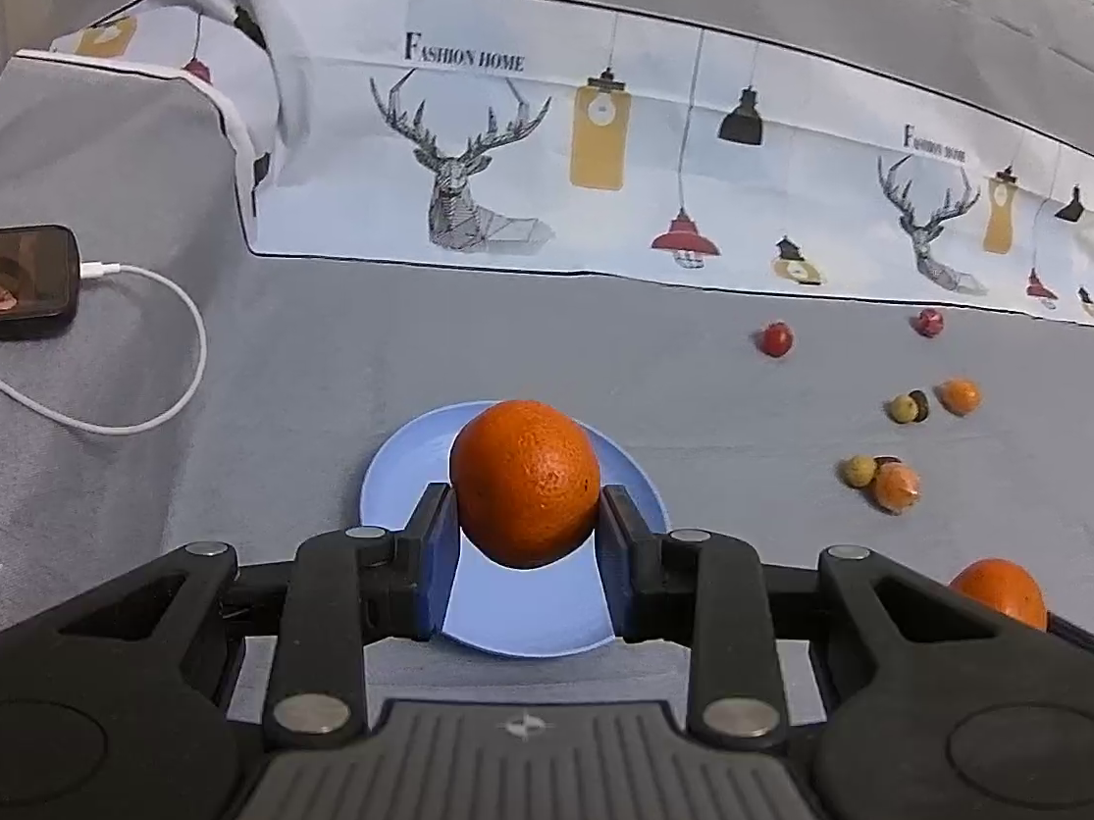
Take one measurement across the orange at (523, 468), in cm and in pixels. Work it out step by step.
Actual size ≈ 3.5 cm
Opposite edges: (508, 400), (546, 564)
Apparent size = sqrt((546 - 508)^2 + (564 - 400)^2) = 168 px
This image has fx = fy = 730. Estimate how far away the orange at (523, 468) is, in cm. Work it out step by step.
Distance from the camera = focal length * actual size / apparent size = 730 * 3.5 / 168 = 15.2 cm
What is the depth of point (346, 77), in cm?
66.4
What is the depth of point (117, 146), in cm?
41.1
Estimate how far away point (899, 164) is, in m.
0.822
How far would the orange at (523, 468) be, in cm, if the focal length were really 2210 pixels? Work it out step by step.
Distance from the camera = focal length * actual size / apparent size = 2210 * 3.5 / 168 = 46.0 cm
